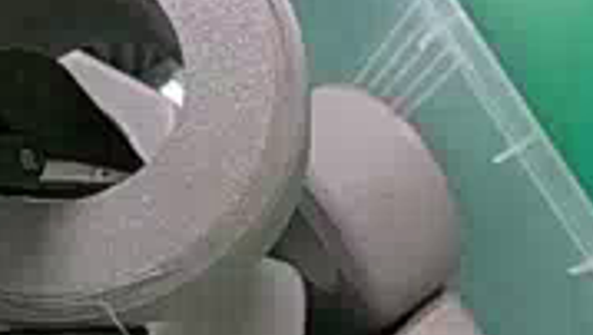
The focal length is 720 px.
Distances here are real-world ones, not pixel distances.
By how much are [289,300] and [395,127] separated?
0.074 metres

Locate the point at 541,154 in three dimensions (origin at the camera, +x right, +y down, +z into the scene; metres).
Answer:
(0.082, -0.005, 0.234)

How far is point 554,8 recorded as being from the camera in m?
0.440

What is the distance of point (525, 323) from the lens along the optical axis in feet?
0.914

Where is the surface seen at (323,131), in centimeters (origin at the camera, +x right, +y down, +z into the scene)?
(1.1, -1.3, 26.7)

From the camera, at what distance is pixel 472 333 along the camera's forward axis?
268 mm

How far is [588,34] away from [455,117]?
23.6 cm

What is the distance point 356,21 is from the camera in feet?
0.911

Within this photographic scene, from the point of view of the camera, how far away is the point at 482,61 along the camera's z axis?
0.781ft

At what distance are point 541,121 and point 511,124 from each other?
194 mm

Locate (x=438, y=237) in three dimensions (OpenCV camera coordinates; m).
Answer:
(0.054, 0.026, 0.267)

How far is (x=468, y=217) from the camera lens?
0.899ft

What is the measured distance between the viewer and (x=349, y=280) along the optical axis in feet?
0.879

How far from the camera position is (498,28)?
42.8 cm

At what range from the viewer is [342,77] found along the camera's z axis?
12.11 inches
